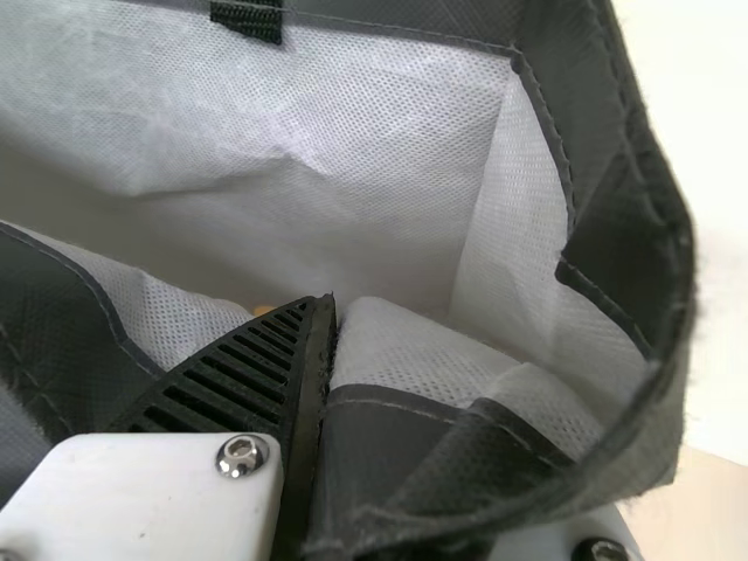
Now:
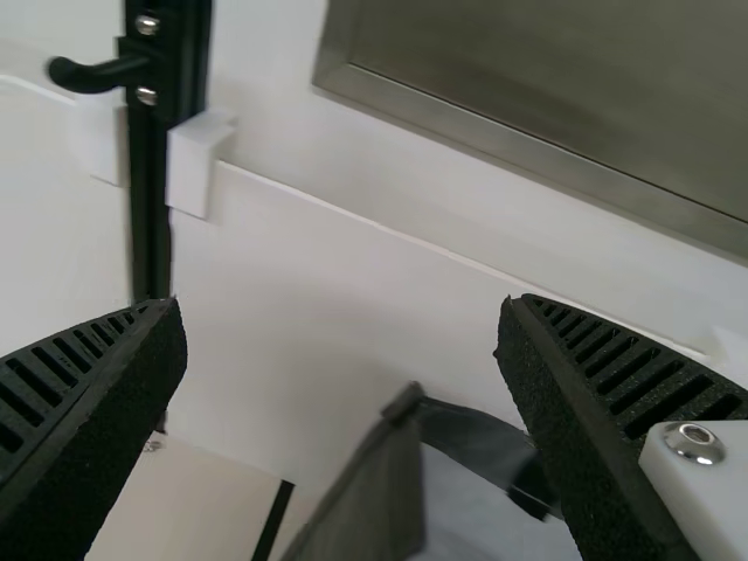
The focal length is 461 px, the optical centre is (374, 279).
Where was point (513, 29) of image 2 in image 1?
out of view
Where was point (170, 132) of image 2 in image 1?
out of view
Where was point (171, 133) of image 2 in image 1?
out of view
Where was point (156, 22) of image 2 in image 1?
out of view
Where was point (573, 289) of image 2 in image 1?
out of view
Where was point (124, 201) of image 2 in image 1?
out of view
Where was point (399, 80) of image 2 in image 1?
out of view
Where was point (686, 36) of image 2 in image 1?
out of view
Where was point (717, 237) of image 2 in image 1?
out of view
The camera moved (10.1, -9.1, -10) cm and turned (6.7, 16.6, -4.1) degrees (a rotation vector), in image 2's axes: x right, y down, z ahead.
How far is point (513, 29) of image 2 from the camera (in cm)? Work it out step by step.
In image 1: out of view, so can't triangulate
Depth by eye ≈ 38.2 cm
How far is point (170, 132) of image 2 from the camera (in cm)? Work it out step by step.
In image 1: out of view, so can't triangulate
Depth by eye ≈ 31.7 cm
